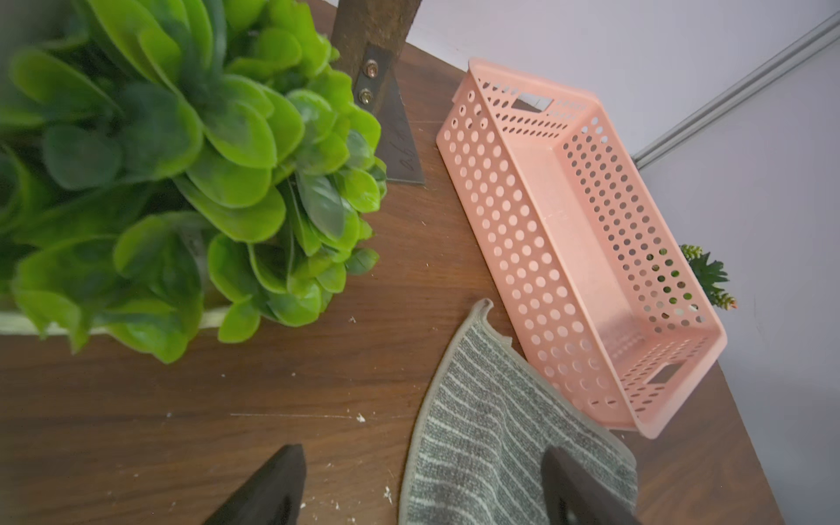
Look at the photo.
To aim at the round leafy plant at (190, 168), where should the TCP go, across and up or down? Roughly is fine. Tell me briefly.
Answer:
The move is 2 in left and 3 in up.
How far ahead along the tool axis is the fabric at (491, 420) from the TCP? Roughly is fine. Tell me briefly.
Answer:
4 in along the approach axis.
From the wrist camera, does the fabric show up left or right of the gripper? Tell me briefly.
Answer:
Right, no doubt.
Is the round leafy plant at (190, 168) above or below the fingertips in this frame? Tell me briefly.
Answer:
The round leafy plant at (190, 168) appears above the fingertips in the frame.
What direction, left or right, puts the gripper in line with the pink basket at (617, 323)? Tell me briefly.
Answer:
Right, no doubt.
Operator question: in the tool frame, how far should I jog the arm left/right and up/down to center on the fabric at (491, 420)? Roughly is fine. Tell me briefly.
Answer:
Go 2 in right and 5 in down.
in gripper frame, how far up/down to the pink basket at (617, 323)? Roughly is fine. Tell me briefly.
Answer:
You'd move 5 in down.
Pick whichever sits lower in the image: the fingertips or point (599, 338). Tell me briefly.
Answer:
The fingertips are lower in the image.
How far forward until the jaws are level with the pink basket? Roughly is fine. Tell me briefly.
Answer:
Approx. 10 in.
